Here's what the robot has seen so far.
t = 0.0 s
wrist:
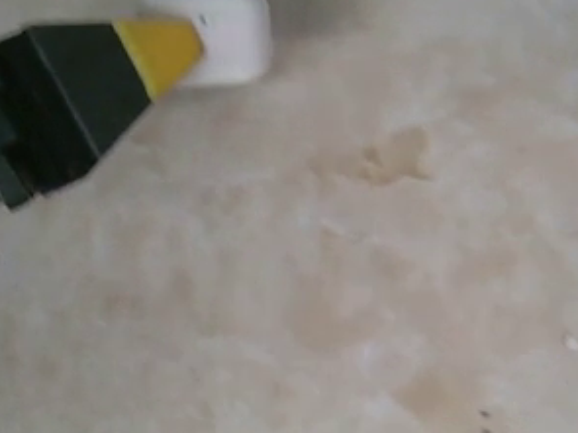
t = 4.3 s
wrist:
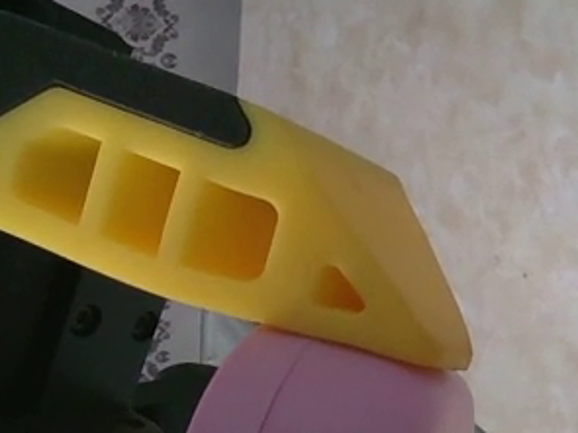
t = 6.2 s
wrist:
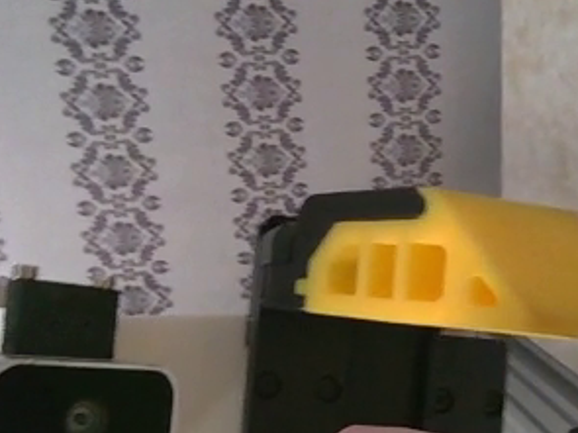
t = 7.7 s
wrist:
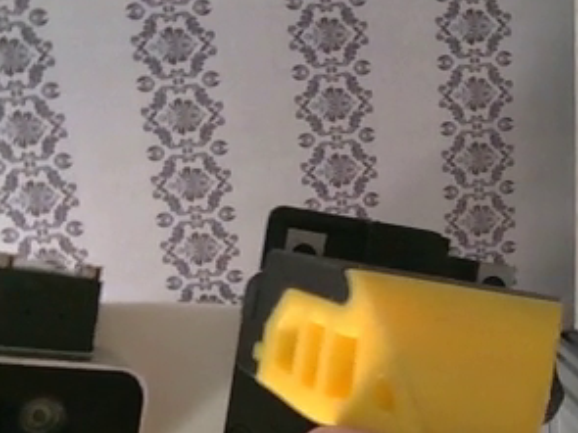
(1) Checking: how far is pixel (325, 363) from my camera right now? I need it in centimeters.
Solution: 12.0
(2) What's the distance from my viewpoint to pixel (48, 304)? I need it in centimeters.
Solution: 16.7
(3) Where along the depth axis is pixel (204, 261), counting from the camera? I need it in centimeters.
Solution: 73.5
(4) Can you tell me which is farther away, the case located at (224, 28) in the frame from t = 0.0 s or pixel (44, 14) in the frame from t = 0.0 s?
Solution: pixel (44, 14) in the frame from t = 0.0 s
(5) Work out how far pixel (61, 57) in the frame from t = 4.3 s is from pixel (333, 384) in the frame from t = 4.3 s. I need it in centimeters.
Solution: 5.2
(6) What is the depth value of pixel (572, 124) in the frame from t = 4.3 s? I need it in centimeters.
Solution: 32.3
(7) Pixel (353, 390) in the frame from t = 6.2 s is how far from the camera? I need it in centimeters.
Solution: 18.4
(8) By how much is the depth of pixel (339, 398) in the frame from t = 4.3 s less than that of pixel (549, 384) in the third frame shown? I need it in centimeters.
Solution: 53.8
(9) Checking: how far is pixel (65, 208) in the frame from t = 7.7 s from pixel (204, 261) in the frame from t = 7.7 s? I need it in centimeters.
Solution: 13.1
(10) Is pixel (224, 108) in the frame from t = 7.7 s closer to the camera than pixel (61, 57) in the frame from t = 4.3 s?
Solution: No.
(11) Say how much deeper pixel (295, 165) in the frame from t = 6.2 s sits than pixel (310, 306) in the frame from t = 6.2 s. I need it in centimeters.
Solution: 57.2
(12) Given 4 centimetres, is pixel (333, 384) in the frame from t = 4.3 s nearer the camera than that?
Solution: No.
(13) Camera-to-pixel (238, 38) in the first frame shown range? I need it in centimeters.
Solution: 36.0
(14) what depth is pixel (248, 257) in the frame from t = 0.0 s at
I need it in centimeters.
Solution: 44.7
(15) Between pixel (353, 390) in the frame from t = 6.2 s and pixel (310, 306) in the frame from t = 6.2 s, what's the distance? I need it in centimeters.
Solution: 3.5
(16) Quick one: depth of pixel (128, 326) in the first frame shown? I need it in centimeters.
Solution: 52.6
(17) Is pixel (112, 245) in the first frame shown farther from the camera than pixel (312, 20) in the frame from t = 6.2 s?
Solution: No.
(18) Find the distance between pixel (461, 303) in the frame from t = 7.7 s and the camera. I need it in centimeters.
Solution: 11.0
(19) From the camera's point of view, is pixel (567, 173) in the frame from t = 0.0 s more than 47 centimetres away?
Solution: No.
